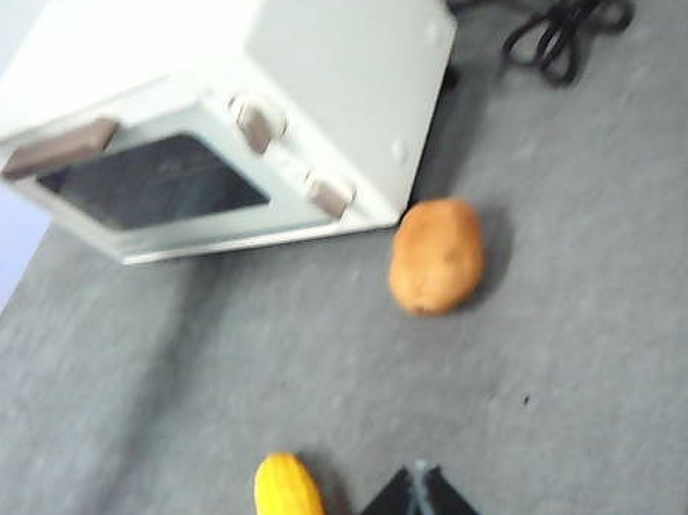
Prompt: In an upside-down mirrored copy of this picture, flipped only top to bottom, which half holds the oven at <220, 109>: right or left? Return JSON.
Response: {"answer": "left"}

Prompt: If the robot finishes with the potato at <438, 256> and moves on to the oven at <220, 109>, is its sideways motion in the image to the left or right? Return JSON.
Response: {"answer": "left"}

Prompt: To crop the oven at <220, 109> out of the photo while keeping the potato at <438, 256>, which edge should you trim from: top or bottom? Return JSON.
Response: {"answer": "top"}

